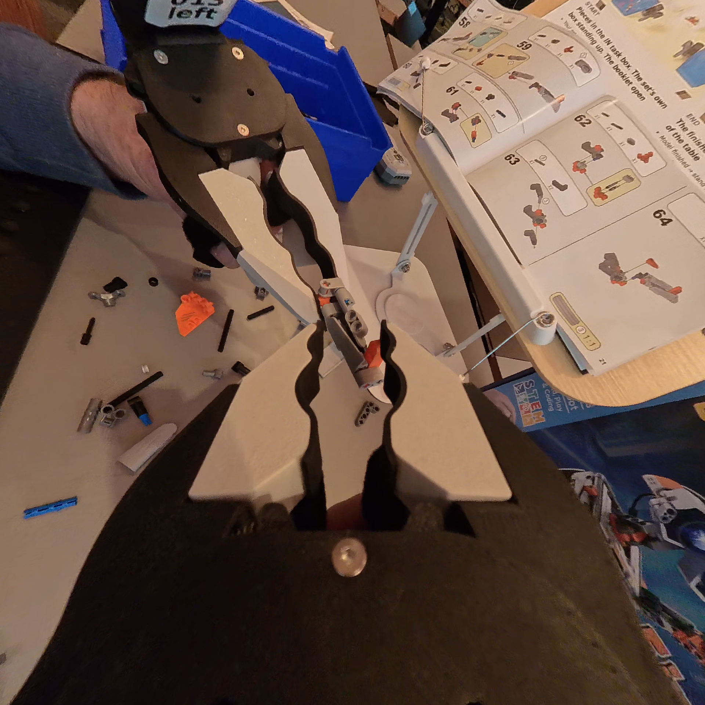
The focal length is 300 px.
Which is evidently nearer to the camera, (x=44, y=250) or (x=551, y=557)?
(x=551, y=557)

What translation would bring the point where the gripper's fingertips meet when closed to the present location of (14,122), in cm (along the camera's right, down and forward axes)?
(-21.9, -13.4, 3.9)

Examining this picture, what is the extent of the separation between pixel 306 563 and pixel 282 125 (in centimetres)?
20.5

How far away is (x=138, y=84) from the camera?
0.139 m

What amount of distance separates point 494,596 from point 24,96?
0.329m

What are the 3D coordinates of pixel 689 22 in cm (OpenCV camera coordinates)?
(25.7, -25.2, 22.6)

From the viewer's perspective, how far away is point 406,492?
72 millimetres

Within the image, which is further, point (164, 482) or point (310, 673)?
point (164, 482)

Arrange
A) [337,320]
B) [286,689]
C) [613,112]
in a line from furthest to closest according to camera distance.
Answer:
[613,112]
[337,320]
[286,689]

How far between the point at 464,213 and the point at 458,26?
8.85 inches

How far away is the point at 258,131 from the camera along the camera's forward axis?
0.527ft

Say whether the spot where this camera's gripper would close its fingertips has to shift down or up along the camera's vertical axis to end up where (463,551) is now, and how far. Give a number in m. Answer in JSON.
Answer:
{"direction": "down", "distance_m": 0.049}

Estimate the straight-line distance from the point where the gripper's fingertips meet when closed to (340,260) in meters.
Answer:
0.054

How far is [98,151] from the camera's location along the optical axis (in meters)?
0.198

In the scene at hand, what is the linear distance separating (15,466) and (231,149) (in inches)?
9.31

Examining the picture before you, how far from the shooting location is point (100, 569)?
2.00 inches

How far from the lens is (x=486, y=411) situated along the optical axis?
8.3cm

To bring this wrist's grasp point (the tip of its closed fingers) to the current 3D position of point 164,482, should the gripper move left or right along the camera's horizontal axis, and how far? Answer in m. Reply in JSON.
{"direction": "left", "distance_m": 0.041}

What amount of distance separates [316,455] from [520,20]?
0.400 metres

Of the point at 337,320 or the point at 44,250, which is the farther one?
the point at 44,250

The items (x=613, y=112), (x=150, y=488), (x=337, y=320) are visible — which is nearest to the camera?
(x=150, y=488)

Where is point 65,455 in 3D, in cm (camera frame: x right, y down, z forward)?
(-19.5, 7.0, 20.1)

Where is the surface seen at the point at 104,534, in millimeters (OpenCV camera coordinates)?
(-47, 34, 56)

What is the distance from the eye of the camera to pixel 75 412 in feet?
0.696

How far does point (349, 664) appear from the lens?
39mm

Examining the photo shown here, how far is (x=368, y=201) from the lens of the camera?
1.579 ft

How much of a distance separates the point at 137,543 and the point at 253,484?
0.022 m
